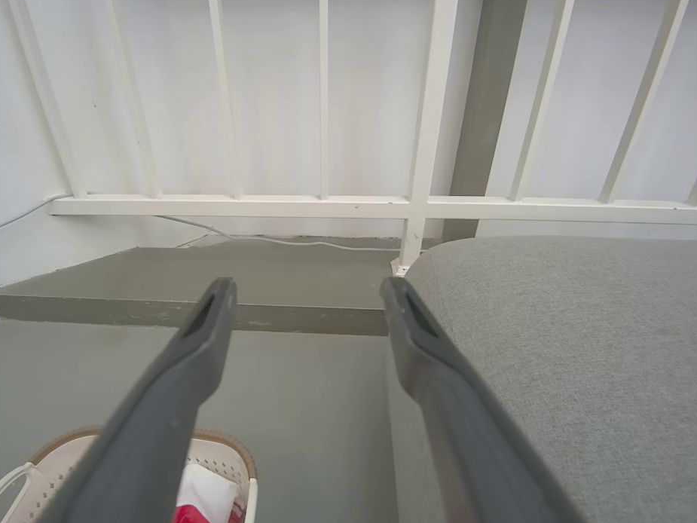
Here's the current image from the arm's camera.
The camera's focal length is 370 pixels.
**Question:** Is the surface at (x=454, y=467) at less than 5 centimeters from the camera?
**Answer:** No.

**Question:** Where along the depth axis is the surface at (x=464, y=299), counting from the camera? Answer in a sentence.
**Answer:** It's roughly 40.2 centimeters from the lens.

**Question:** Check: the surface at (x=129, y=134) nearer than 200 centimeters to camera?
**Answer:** Yes.

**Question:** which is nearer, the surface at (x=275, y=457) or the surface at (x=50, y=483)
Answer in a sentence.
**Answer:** The surface at (x=50, y=483) sits closer.

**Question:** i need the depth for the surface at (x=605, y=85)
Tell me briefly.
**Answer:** Depth: 85.3 centimeters.

